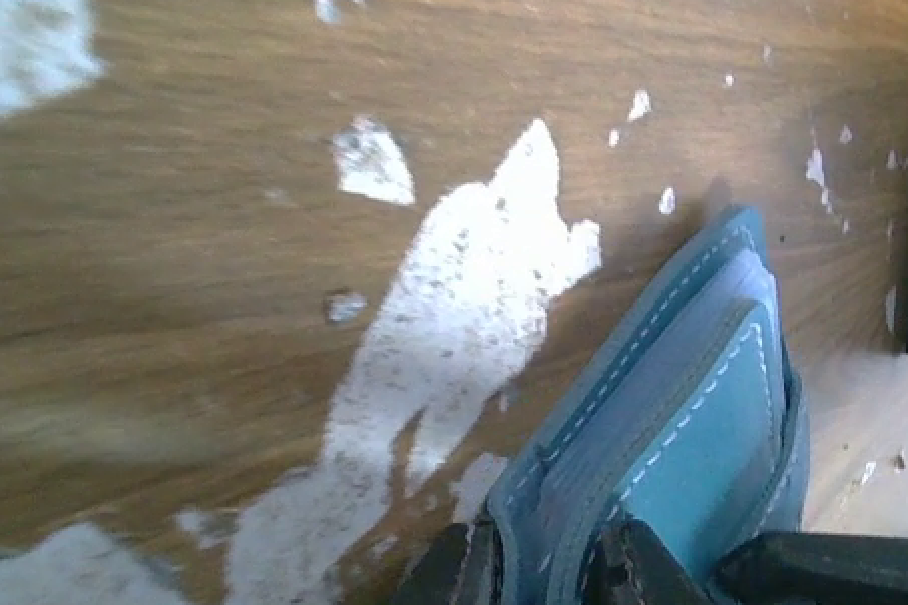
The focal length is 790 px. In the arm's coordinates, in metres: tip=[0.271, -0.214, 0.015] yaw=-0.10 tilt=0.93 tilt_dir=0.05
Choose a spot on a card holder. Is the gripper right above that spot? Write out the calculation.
Card holder: pixel (672, 459)
Spot straight below the gripper: (544, 568)
Error right in the image: about 0.017 m
Error up in the image: about 0.010 m
Image right, in the arm's axes = (cos(yaw), sin(yaw)) = (cos(-0.10), sin(-0.10)) = (0.995, -0.100)
Image up, in the arm's axes = (-sin(yaw), cos(yaw)) = (0.100, 0.995)
Move = error right * image right + error up * image up = 0.017 * (0.995, -0.100) + 0.010 * (0.100, 0.995) = (0.018, 0.008) m
Goal = tip + move = (0.271, -0.214) + (0.018, 0.008) = (0.289, -0.206) m
Length of the move = sqrt(0.018^2 + 0.008^2) = 0.01970 m
Lined up (within 0.02 m)? 0.01970 < 0.02, so yes
